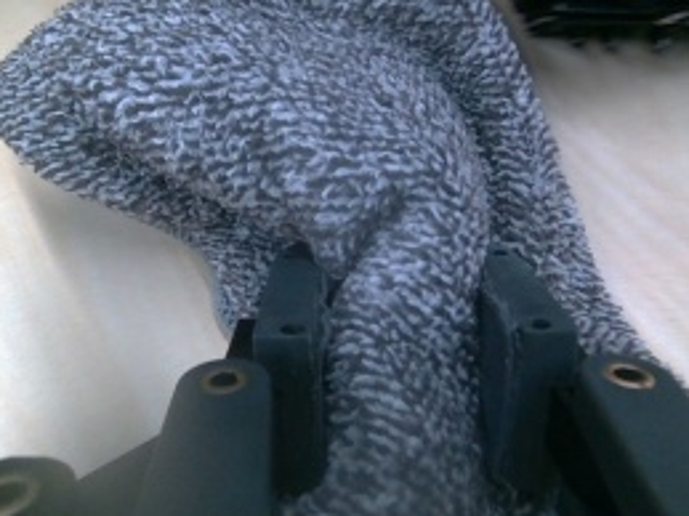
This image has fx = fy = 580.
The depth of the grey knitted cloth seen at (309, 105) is 90 millimeters.
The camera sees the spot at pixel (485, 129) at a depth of 109 millimeters.
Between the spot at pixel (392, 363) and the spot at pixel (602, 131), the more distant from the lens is the spot at pixel (602, 131).
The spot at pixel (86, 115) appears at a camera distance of 91 millimeters.
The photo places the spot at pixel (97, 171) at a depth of 96 millimeters.
